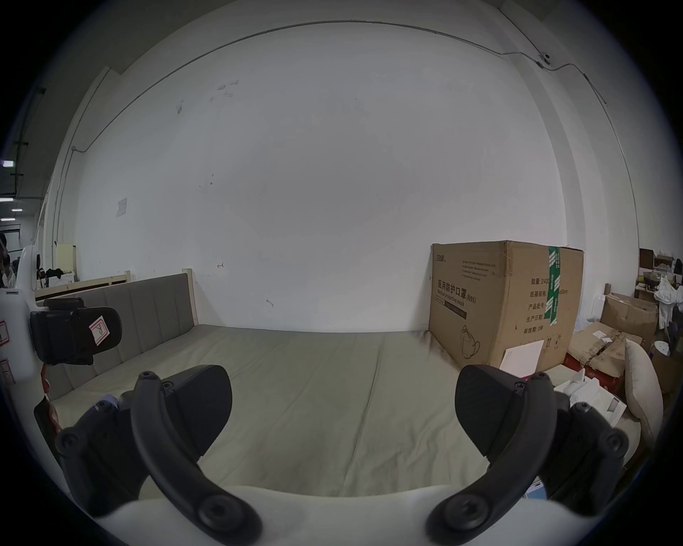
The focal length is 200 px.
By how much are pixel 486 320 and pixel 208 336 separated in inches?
52.09

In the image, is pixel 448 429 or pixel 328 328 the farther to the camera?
pixel 328 328

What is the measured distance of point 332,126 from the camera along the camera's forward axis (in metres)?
1.004

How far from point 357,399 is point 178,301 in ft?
3.796

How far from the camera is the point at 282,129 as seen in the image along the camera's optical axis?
1.014m

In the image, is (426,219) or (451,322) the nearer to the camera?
(451,322)

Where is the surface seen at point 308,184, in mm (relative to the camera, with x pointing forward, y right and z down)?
(1049, -185, -497)

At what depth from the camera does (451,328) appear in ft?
2.599

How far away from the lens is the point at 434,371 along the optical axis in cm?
66.1

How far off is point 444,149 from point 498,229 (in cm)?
60.5

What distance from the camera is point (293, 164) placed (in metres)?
1.038

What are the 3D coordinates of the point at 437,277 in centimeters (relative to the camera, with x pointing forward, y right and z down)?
(100.2, 51.1, 2.0)

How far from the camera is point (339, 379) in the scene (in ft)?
2.145

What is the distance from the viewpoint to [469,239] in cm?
102.9

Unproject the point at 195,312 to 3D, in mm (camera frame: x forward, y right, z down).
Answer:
(1139, -1004, 273)

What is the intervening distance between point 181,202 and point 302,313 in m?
1.165

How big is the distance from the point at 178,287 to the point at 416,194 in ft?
4.996

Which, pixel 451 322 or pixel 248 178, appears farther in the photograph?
pixel 248 178

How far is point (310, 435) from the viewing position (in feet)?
1.287

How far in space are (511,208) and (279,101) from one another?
67.35 inches

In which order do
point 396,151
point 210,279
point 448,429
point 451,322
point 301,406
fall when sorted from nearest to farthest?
point 448,429, point 301,406, point 451,322, point 396,151, point 210,279

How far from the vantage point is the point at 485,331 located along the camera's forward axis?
0.545 metres

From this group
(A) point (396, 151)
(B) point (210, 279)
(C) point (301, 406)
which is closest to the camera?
(C) point (301, 406)
